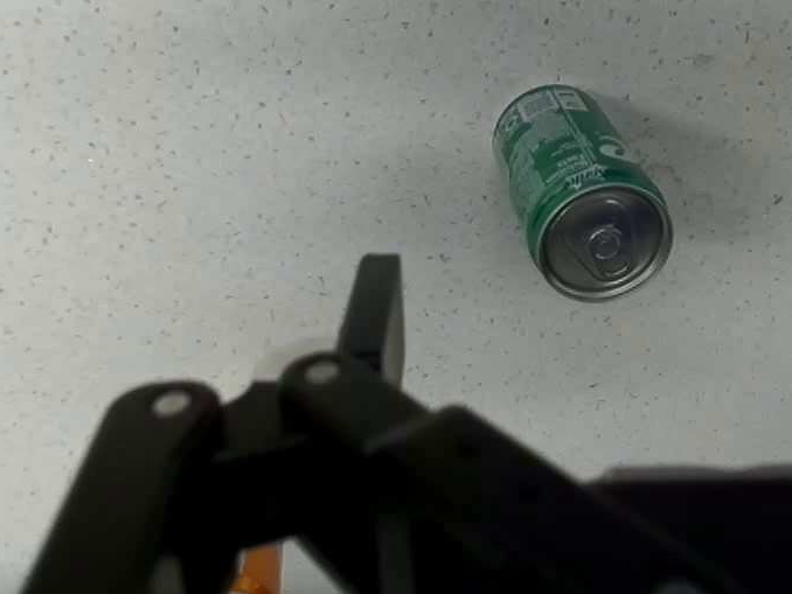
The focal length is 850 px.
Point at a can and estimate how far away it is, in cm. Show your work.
Pixel: (567, 154)
Opposite edges: (523, 230), (630, 155)
Size in pixels = sqrt((630 - 523)^2 + (230 - 155)^2) = 131 px
Physical size: about 5.1 cm
Depth = focal length * physical size / size in pixels = 850 * 5.1 / 131 = 33.1 cm
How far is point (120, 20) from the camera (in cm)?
36.5
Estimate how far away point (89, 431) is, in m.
0.47
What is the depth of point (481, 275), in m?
0.45
